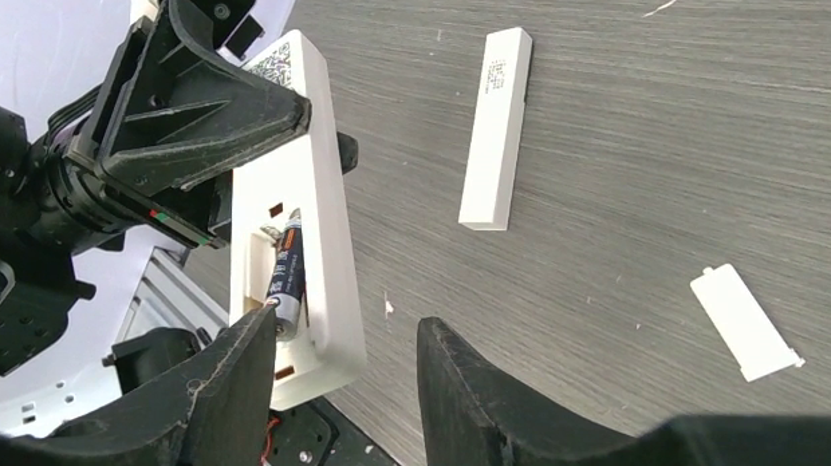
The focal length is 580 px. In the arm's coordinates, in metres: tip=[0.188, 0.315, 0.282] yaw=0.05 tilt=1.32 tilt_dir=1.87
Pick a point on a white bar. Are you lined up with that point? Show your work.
White bar: at (495, 126)
Spot straight below the gripper: (356, 330)
Gap right in the image: about -0.073 m, after correcting for the viewing angle (in raw pixels, the point is right of the landing spot)
Gap up in the image: about 0.201 m
Image right, in the arm's axes = (cos(yaw), sin(yaw)) = (cos(0.05), sin(0.05)) = (0.999, 0.050)
Image up, in the arm's axes = (-sin(yaw), cos(yaw)) = (-0.050, 0.999)
Move = gap right * image right + gap up * image up = -0.073 * (0.999, 0.050) + 0.201 * (-0.050, 0.999) = (-0.083, 0.197) m
Goal = tip + move = (0.188, 0.315) + (-0.083, 0.197) = (0.105, 0.512) m
Length of the move = sqrt((-0.083)^2 + 0.197^2) = 0.214 m
Lined up (within 0.02 m)? 0.214 >= 0.02, so no
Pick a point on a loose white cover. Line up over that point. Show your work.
Loose white cover: at (744, 323)
Spot straight below the gripper: (356, 330)
Gap right in the image: about 0.049 m
Gap up in the image: about 0.041 m
Image right, in the arm's axes = (cos(yaw), sin(yaw)) = (cos(0.05), sin(0.05)) = (0.999, 0.050)
Image up, in the arm's axes = (-sin(yaw), cos(yaw)) = (-0.050, 0.999)
Move = gap right * image right + gap up * image up = 0.049 * (0.999, 0.050) + 0.041 * (-0.050, 0.999) = (0.047, 0.043) m
Goal = tip + move = (0.188, 0.315) + (0.047, 0.043) = (0.235, 0.358) m
Length of the move = sqrt(0.047^2 + 0.043^2) = 0.064 m
Lined up already (within 0.02 m)? 0.064 >= 0.02, so no
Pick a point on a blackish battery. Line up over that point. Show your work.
Blackish battery: at (287, 275)
Spot straight below the gripper: (356, 330)
Gap right in the image: about -0.019 m
Gap up in the image: about 0.017 m
Image right, in the arm's axes = (cos(yaw), sin(yaw)) = (cos(0.05), sin(0.05)) = (0.999, 0.050)
Image up, in the arm's axes = (-sin(yaw), cos(yaw)) = (-0.050, 0.999)
Move = gap right * image right + gap up * image up = -0.019 * (0.999, 0.050) + 0.017 * (-0.050, 0.999) = (-0.020, 0.016) m
Goal = tip + move = (0.188, 0.315) + (-0.020, 0.016) = (0.168, 0.331) m
Length of the move = sqrt((-0.020)^2 + 0.016^2) = 0.026 m
Lined up already (within 0.02 m)? 0.026 >= 0.02, so no
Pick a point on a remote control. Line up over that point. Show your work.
Remote control: at (311, 139)
Spot straight below the gripper: (356, 330)
Gap right in the image: about -0.023 m
Gap up in the image: about 0.067 m
Image right, in the arm's axes = (cos(yaw), sin(yaw)) = (cos(0.05), sin(0.05)) = (0.999, 0.050)
Image up, in the arm's axes = (-sin(yaw), cos(yaw)) = (-0.050, 0.999)
Move = gap right * image right + gap up * image up = -0.023 * (0.999, 0.050) + 0.067 * (-0.050, 0.999) = (-0.026, 0.066) m
Goal = tip + move = (0.188, 0.315) + (-0.026, 0.066) = (0.162, 0.381) m
Length of the move = sqrt((-0.026)^2 + 0.066^2) = 0.071 m
Lined up already (within 0.02 m)? 0.071 >= 0.02, so no
